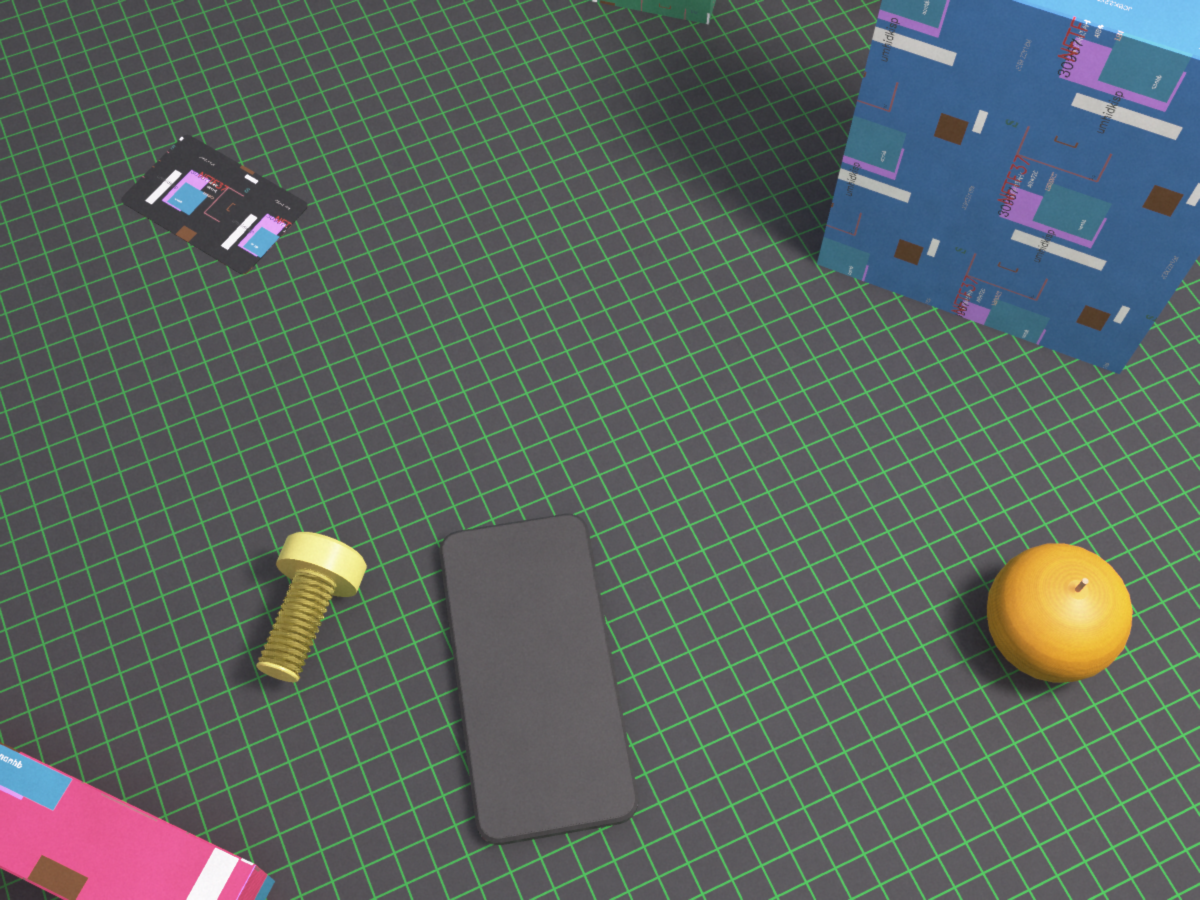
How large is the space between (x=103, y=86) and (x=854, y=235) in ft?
1.382

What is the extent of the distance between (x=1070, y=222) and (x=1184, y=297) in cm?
13.5

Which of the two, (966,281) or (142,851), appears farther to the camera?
(966,281)

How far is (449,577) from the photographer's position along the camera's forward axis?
2.108 ft

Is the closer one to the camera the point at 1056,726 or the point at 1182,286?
the point at 1056,726

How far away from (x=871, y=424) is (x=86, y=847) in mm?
398

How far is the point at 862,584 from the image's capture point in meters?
0.650

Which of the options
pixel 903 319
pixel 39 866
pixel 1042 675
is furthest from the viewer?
pixel 903 319

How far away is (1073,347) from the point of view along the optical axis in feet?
2.286

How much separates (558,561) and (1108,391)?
0.286 m

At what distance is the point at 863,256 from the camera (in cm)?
70.6

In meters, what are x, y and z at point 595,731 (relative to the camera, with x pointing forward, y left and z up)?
(0.611, 0.002, -0.122)

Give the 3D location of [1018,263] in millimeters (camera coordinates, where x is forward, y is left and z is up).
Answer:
(661, -196, 88)

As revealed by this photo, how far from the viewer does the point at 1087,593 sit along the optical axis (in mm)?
589

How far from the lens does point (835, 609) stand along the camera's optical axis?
0.645 metres

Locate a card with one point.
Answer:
(214, 203)

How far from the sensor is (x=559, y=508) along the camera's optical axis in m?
0.667

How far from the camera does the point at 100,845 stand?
22.01 inches
